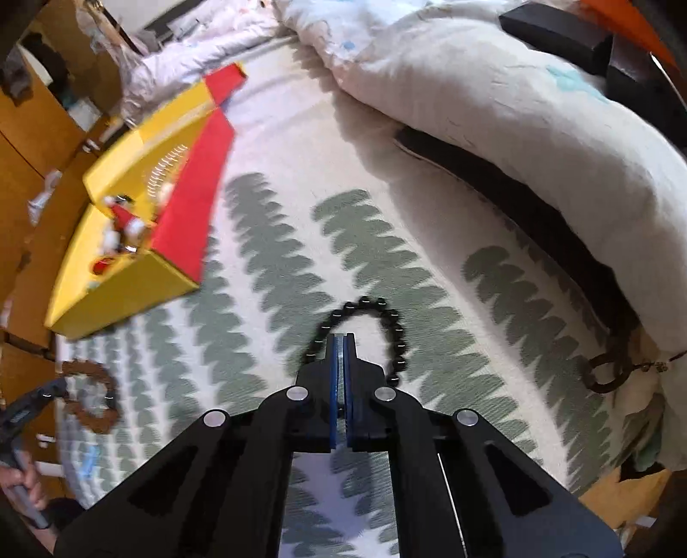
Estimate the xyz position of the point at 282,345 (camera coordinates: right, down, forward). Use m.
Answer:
(-0.036, 0.044, 0.162)

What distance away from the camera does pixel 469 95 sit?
0.397 feet

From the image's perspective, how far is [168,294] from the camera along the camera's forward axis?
0.612ft

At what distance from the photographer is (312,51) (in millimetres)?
407

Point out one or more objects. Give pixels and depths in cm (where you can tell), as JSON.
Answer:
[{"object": "dark strap", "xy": [537, 215], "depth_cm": 15.6}, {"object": "bunched quilt", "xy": [494, 112], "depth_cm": 11.0}, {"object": "black bead bracelet", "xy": [389, 326]}]

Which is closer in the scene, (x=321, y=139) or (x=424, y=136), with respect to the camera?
(x=424, y=136)

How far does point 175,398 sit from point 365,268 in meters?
0.182

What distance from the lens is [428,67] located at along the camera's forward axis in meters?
0.141

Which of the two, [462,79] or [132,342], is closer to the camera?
[462,79]

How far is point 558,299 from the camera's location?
134mm

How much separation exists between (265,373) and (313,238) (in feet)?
0.326

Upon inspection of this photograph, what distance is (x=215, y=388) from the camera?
16.3 cm

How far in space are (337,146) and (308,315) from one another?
17.4cm

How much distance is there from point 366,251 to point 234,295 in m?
0.100

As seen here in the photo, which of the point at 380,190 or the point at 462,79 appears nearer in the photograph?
the point at 462,79

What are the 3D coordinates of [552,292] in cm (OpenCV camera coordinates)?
(14.5, 1.1, 13.8)

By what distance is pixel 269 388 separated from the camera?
0.153 m

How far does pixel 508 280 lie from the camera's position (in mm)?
151
